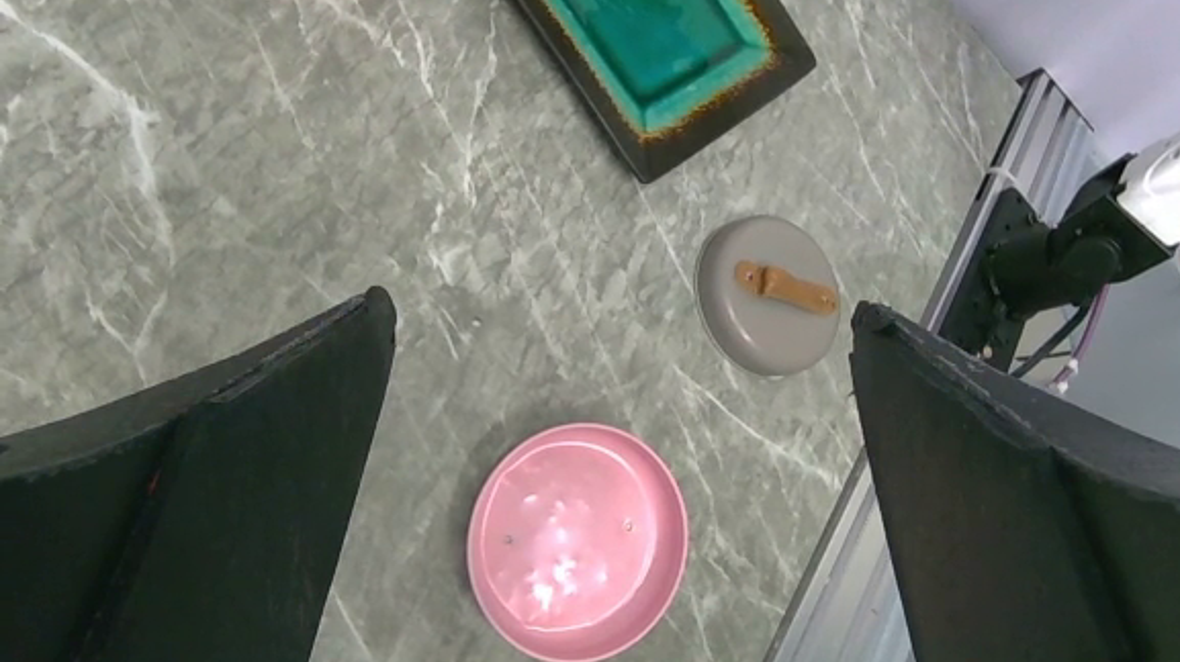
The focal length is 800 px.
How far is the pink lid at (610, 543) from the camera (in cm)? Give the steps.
Actual span ≈ 11.1 cm
Endpoints: (469, 543), (688, 543)
Span in the image = 688 − 469 = 219 px
Distance = focal length × actual span ÷ span in the image = 800 × 11.1 ÷ 219 = 40.5 cm
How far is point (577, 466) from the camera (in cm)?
41.9
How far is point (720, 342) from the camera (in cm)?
50.8
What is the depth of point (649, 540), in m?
0.423
